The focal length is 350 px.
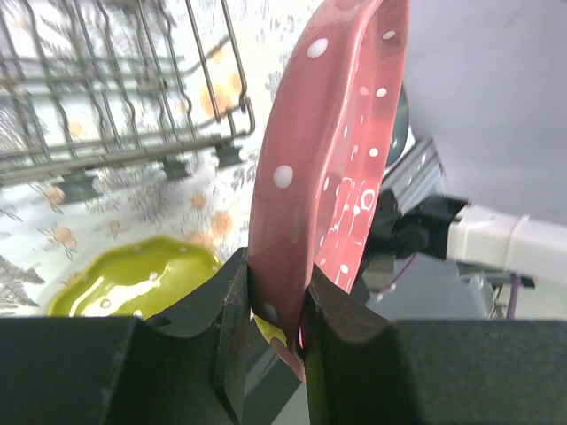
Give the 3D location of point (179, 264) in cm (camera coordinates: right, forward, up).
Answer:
(-9.8, 35.1, -4.9)

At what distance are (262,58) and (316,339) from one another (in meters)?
0.431

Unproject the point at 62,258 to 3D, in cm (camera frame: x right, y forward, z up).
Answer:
(-18.3, 29.4, -3.6)

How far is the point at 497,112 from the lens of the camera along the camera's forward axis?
59.8 centimetres

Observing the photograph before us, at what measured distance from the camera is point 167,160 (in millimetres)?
319

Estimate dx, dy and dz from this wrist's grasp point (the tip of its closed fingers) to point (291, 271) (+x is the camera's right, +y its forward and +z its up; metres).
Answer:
(0.006, -0.043, 0.001)

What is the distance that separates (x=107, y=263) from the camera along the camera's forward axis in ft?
0.997

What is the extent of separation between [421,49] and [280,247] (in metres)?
0.639

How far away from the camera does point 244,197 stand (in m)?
0.416

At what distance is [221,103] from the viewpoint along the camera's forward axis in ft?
1.318

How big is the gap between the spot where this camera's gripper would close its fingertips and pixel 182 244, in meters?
0.211

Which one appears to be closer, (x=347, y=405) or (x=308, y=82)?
(x=347, y=405)

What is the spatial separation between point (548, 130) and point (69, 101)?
27.06 inches

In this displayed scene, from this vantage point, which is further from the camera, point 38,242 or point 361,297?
point 361,297

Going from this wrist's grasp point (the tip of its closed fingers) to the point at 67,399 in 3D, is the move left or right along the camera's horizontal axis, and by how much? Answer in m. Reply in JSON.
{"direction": "left", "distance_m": 0.017}

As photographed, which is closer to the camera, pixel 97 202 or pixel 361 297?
pixel 97 202

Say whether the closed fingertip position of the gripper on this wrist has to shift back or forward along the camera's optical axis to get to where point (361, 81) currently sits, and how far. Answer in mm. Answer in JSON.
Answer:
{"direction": "forward", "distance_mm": 76}

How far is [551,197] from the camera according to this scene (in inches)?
24.37

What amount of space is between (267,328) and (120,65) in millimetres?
314

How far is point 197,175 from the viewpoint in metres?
0.379

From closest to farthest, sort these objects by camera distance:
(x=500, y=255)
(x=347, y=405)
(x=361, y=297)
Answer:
(x=347, y=405)
(x=500, y=255)
(x=361, y=297)

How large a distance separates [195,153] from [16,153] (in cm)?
15.9

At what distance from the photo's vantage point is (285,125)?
0.102 metres

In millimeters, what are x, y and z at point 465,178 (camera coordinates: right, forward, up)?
(388, 709, 77)

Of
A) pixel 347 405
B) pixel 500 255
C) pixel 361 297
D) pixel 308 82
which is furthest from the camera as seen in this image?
pixel 361 297

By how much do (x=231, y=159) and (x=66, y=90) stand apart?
0.158m

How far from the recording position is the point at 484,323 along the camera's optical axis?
0.033 metres
